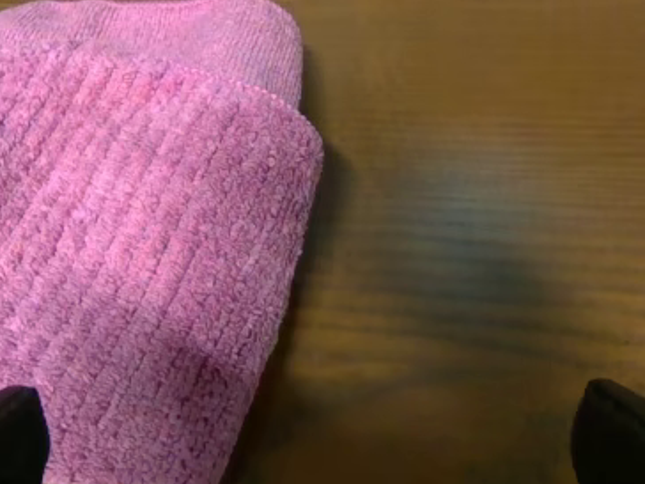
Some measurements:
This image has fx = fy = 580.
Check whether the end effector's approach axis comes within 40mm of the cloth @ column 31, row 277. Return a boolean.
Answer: false
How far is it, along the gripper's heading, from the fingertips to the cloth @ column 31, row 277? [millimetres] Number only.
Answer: 61
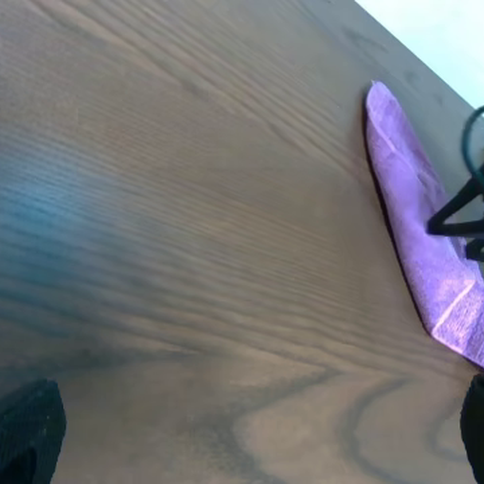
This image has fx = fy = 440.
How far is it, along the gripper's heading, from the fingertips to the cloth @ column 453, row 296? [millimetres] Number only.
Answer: 258
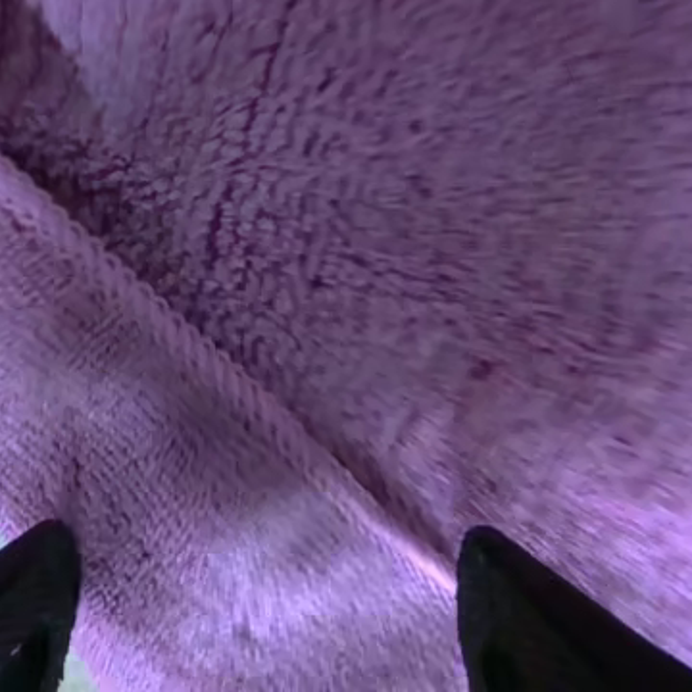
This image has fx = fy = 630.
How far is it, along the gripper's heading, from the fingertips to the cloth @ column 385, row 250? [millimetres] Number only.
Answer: 36
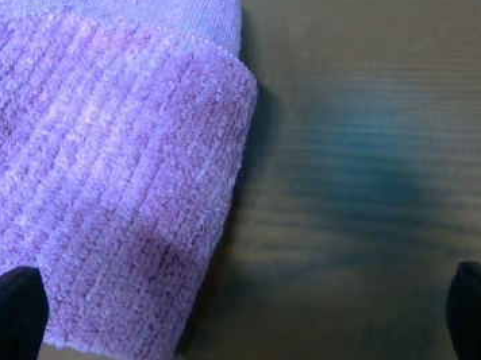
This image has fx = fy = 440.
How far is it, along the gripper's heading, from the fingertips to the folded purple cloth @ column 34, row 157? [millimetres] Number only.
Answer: 69
